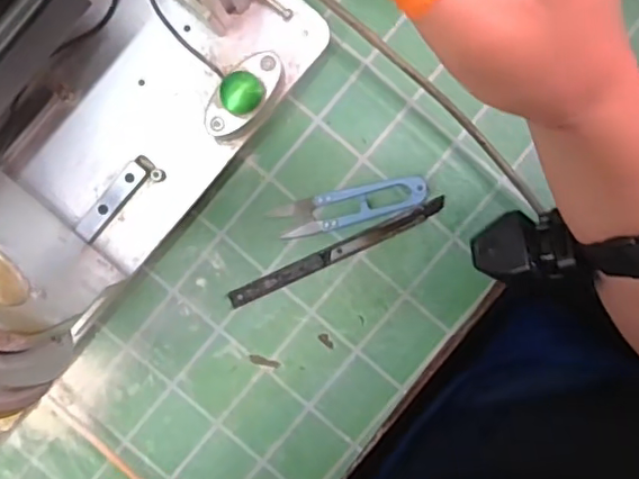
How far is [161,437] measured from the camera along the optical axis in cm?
43.7

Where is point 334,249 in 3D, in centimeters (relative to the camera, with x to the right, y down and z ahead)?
(1.0, 0.6, 41.5)

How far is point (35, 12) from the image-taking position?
0.303 metres

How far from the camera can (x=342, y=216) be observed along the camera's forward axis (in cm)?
41.3

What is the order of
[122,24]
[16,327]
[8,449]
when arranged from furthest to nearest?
[8,449]
[122,24]
[16,327]

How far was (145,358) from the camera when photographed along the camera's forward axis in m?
0.429

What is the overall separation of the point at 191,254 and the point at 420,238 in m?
0.147

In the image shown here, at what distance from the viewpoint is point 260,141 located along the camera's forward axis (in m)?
0.414

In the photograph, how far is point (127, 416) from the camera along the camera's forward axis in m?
0.435

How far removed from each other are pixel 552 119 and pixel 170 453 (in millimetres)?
335

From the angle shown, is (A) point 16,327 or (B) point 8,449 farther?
(B) point 8,449

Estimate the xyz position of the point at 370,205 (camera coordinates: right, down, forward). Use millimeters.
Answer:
(33, -22, 411)

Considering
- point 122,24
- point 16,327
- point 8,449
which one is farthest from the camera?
point 8,449

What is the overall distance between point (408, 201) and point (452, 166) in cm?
3.6

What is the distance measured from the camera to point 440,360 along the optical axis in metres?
0.421

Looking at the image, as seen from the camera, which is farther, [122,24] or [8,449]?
[8,449]

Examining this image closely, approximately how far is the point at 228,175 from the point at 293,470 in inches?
7.76

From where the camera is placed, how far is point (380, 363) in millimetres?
422

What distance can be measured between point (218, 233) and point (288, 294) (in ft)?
0.196

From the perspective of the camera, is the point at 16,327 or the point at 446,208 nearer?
the point at 16,327

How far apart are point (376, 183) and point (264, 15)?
0.124m

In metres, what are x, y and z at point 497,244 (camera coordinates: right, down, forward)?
(0.089, 0.002, 0.319)

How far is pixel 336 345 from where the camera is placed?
1.390ft
